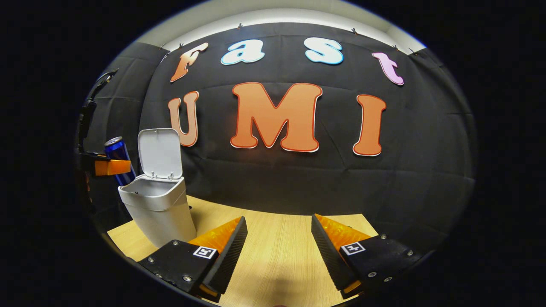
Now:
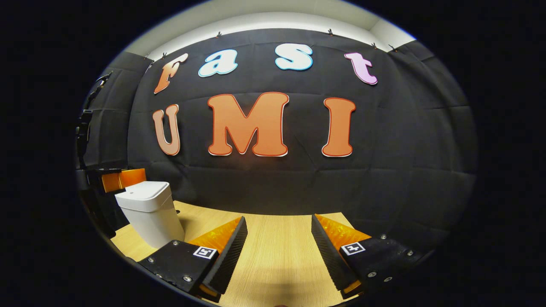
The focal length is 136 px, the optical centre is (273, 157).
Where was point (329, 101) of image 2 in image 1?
[362, 98]
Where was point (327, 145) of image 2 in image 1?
[359, 143]
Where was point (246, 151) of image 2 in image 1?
[273, 145]
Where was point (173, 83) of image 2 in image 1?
[192, 71]
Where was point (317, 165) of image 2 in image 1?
[346, 163]
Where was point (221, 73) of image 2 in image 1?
[246, 61]
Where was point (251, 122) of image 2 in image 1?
[281, 113]
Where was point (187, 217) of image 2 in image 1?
[199, 214]
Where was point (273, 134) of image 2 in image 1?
[304, 128]
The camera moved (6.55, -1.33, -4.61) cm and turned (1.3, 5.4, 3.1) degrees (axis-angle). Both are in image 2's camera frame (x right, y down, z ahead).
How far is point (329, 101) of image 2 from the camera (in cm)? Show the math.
Same point in image 1: (362, 98)
Lens distortion: too large to triangulate
Estimated depth ~ 51.5 cm
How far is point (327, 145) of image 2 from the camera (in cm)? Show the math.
Same point in image 1: (359, 143)
Lens distortion: too large to triangulate
Estimated depth ~ 56.0 cm
